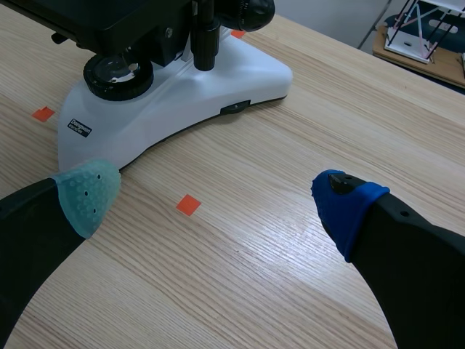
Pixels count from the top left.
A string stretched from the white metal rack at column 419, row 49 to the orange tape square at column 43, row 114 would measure 1183 mm.
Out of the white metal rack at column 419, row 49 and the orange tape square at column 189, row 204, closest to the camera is the orange tape square.
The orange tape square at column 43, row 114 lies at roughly 342 mm from the camera.
